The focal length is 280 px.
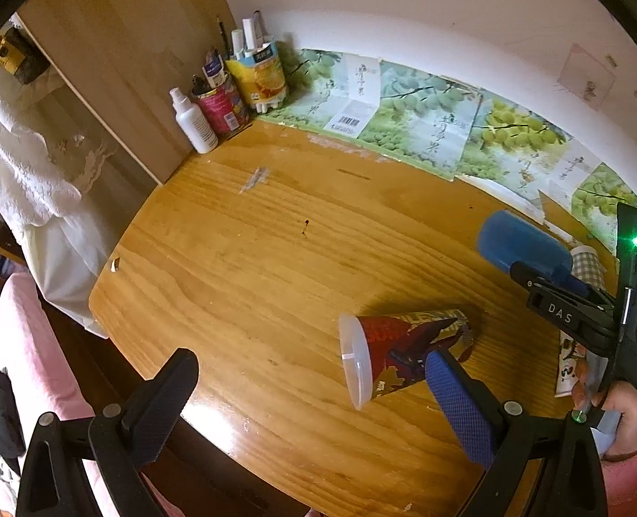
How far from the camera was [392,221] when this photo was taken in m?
0.33

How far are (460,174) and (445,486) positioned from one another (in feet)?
1.30

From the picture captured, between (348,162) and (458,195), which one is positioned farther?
(348,162)

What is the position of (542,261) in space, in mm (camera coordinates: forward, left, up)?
(186, -202, 0)

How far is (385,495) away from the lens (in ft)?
0.67

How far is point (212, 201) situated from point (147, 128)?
0.17 meters

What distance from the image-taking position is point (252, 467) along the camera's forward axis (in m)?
0.23

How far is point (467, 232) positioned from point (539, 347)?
0.569ft

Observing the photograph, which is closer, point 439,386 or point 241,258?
point 439,386

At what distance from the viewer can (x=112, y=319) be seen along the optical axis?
1.081 ft

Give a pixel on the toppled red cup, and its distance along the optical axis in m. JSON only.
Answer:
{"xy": [398, 354], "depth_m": 0.197}

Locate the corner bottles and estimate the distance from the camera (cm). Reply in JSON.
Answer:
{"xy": [195, 122], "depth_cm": 36.4}

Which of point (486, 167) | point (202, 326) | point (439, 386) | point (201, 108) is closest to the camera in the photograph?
point (439, 386)

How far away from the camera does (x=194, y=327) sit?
1.008 feet

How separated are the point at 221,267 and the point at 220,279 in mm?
17

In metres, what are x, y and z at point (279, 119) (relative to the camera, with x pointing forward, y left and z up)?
(0.429, 0.066, 0.242)

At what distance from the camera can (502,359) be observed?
0.797ft

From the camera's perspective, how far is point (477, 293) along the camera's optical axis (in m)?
0.28

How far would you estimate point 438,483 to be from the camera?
0.20m
